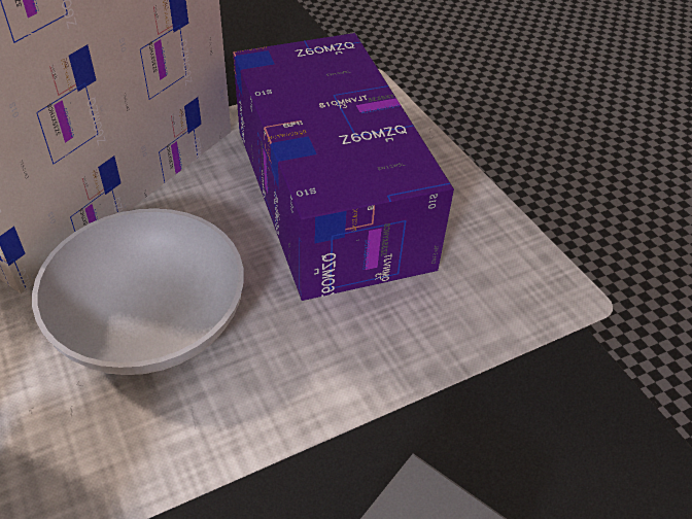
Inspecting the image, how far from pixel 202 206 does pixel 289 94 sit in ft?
0.317

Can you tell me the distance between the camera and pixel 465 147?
6.682 ft

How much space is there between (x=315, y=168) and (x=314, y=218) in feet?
0.129

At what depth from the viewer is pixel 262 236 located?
18.95 inches

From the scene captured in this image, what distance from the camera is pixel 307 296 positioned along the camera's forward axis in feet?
1.453

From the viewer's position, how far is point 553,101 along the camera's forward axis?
2197 millimetres

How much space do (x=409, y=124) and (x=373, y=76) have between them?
54 millimetres

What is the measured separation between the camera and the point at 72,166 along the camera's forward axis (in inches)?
16.89

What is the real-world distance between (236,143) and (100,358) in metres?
0.210

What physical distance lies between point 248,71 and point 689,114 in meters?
2.001

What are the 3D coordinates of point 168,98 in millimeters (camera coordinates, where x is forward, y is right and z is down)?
(475, -115, -105)

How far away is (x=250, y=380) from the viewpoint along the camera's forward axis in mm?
406

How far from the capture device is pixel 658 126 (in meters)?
2.132

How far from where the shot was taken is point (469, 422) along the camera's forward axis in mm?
395

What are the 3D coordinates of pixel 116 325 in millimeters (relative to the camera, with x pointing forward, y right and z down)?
(422, -133, 38)

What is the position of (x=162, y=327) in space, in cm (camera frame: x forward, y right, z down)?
(42.2, -10.6, 4.0)

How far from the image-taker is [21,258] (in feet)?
1.399

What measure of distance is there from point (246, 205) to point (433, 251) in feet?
0.439
